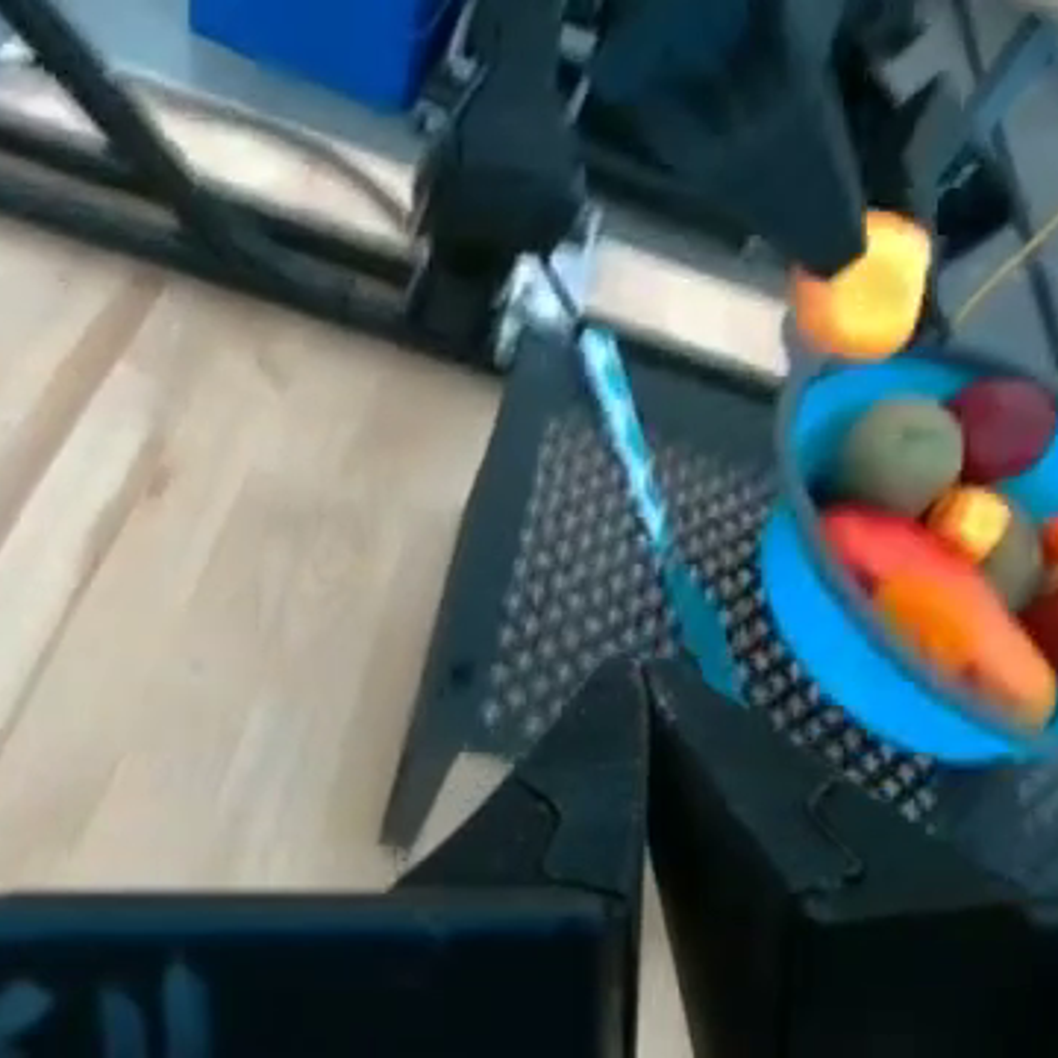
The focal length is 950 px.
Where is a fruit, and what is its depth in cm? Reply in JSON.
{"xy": [1003, 412], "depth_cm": 39.2}
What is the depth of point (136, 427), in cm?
52.5
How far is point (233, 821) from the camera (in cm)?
42.3
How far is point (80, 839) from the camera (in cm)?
40.1
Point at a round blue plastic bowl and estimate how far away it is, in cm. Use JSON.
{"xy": [912, 706], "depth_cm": 32.9}
